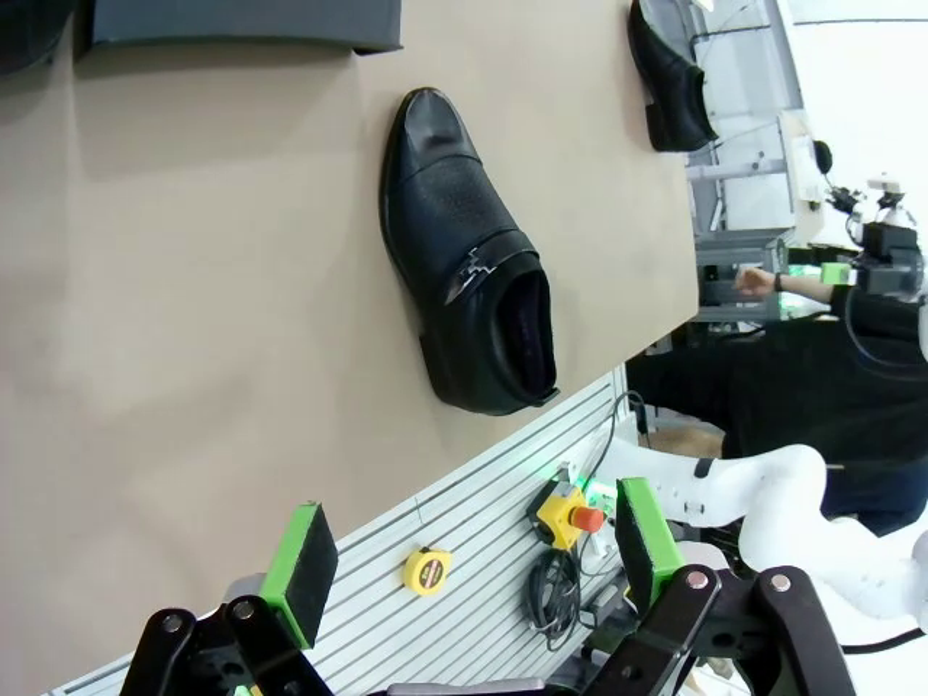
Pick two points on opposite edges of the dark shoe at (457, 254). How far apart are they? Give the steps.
Actual size: about 9.9 cm
Edges: (401, 273), (521, 233)
Size in the image = sqrt((521 - 401)^2 + (273 - 233)^2) = 126 px
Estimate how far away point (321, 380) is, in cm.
37.5
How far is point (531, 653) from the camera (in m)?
0.830
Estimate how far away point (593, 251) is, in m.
0.630
